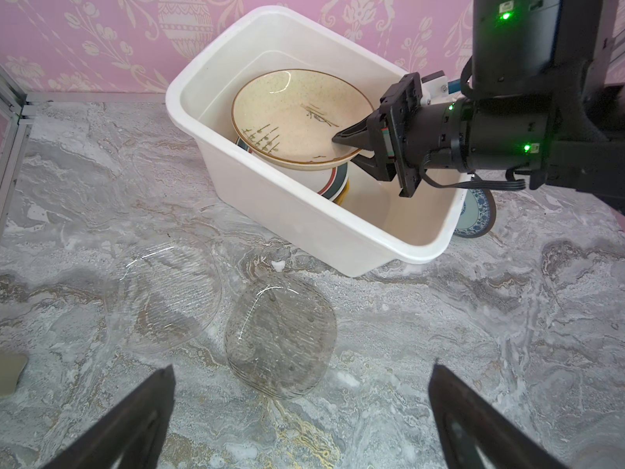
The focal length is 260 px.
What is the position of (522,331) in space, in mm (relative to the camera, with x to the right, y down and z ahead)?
(343, 149, 451)

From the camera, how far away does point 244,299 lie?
15.01 inches

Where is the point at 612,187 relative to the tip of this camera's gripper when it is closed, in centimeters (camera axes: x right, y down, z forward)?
(19.2, -7.7, 7.8)

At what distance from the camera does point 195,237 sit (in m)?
0.400

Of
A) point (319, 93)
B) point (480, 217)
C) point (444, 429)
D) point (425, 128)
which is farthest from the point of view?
point (480, 217)

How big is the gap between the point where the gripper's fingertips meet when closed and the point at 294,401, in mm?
300

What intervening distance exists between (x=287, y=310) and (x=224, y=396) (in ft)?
0.419

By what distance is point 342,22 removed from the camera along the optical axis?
0.451 m

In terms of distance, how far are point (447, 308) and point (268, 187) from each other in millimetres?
345

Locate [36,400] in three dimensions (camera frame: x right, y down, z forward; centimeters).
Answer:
(-32.3, 18.1, 29.6)

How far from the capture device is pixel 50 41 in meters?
0.392

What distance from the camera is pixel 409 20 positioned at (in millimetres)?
469

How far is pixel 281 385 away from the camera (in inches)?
13.90

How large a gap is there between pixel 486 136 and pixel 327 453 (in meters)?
0.373

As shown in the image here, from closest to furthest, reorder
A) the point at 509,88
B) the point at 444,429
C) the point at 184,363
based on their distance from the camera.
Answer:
1. the point at 444,429
2. the point at 509,88
3. the point at 184,363

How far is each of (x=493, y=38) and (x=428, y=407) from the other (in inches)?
15.93

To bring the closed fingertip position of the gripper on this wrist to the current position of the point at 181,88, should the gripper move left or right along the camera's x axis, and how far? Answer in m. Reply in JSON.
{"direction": "left", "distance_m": 0.136}

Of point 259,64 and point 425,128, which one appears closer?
point 425,128

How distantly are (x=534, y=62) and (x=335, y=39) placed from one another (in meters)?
0.250

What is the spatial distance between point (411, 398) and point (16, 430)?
480 millimetres

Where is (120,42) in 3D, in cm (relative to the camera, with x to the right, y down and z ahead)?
(-31.5, -29.4, 41.2)

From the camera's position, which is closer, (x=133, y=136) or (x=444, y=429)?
(x=444, y=429)

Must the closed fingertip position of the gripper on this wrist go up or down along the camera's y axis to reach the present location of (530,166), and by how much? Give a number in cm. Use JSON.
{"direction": "up", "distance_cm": 9.7}

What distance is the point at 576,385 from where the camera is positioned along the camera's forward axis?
0.436m

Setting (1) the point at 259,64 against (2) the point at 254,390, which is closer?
(2) the point at 254,390

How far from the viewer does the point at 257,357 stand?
1.178ft

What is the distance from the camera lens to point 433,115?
241mm
